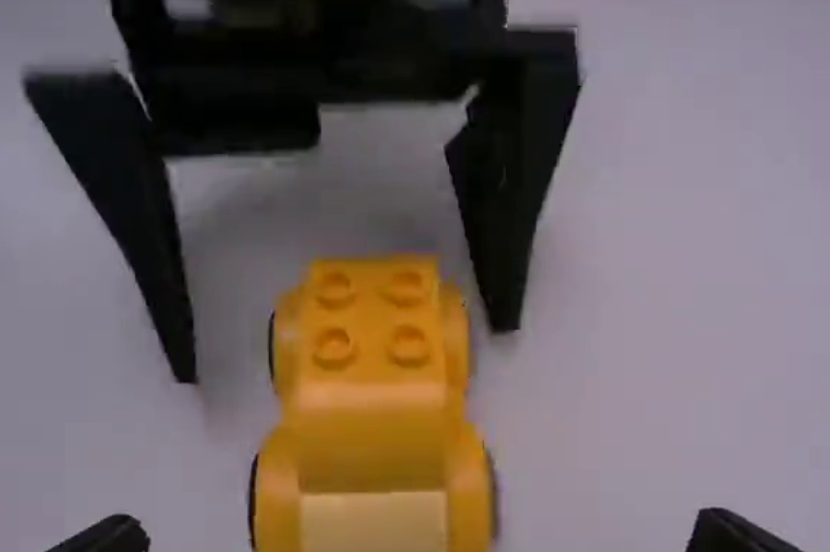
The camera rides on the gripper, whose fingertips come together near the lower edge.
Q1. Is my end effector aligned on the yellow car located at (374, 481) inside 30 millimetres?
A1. Yes

